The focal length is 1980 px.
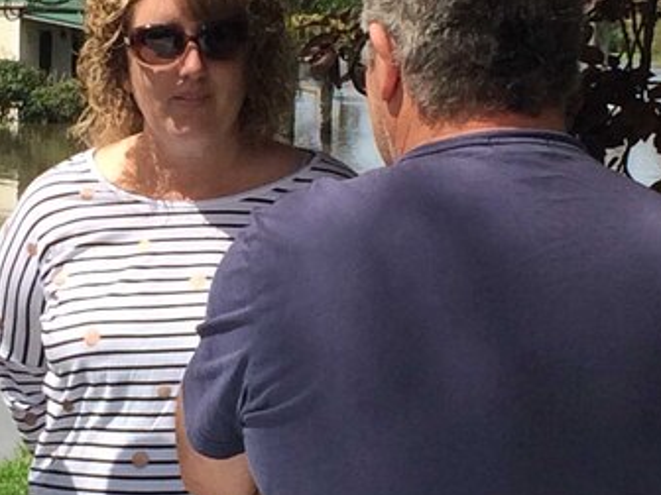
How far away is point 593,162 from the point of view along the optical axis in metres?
2.11

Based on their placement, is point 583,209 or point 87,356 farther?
point 87,356

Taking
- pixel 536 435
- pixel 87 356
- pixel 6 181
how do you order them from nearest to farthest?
pixel 536 435 < pixel 87 356 < pixel 6 181

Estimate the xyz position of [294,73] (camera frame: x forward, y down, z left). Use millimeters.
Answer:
(3151, -276, 58)

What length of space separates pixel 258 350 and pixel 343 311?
0.35 ft

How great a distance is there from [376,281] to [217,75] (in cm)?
104

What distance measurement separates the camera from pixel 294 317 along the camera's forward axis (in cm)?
202

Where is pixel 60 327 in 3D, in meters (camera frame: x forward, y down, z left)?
(2.98, 0.12, 0.41)

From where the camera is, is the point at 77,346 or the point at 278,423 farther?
the point at 77,346

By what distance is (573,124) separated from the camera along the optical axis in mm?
3430

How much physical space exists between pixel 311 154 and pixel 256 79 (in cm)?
16

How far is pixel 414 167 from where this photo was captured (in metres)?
2.05

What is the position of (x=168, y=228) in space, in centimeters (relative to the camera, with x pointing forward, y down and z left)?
(300, -3, 25)

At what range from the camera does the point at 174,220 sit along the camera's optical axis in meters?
3.01

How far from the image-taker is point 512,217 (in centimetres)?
202

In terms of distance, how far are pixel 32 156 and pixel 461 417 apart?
3633 cm

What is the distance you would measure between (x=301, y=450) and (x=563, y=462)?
26 centimetres

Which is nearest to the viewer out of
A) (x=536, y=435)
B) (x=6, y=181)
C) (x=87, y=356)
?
(x=536, y=435)

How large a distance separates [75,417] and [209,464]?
0.75 metres

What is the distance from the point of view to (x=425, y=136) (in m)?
2.13

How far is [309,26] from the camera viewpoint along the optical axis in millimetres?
4250

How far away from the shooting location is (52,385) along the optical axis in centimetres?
301

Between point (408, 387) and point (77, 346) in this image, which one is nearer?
point (408, 387)
